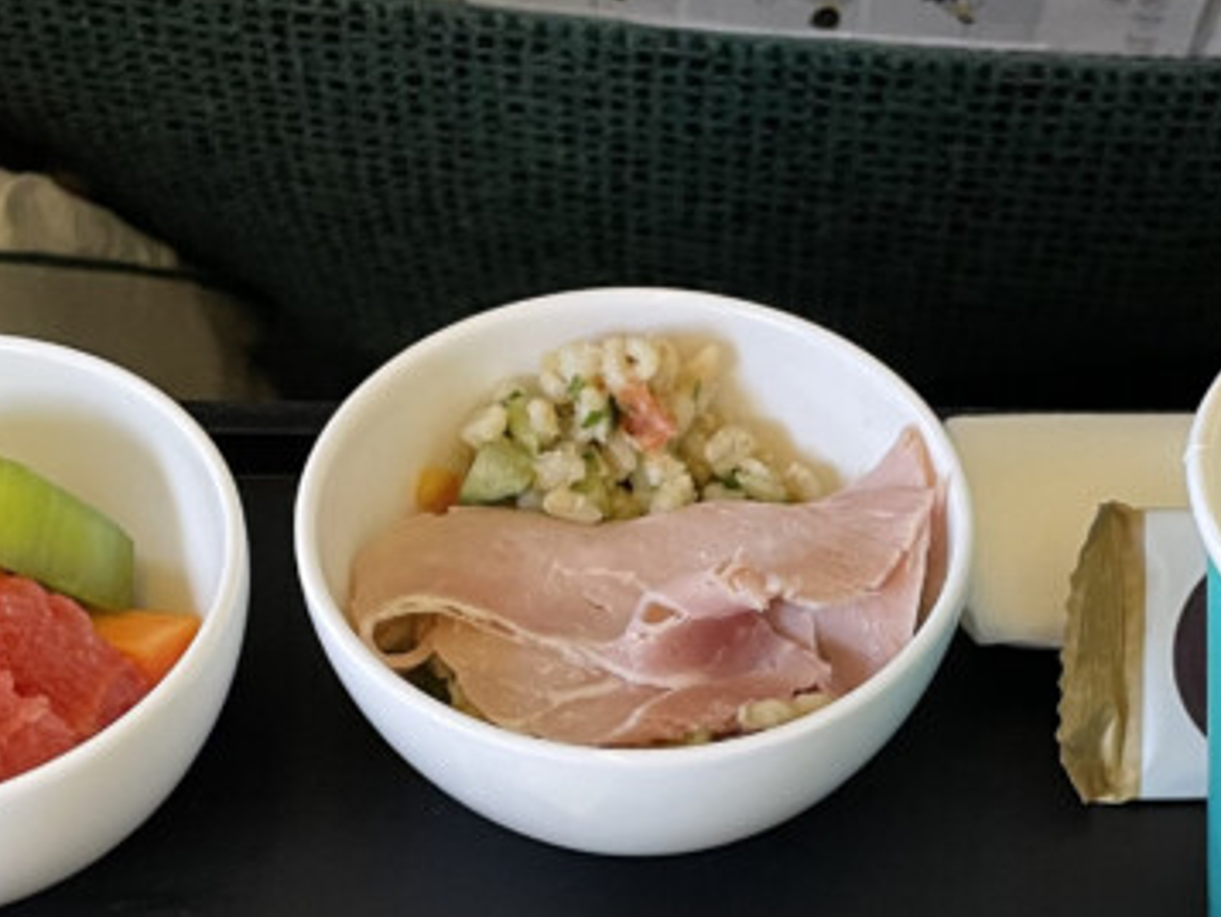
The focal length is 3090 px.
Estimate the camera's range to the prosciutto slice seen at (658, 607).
41.3 centimeters

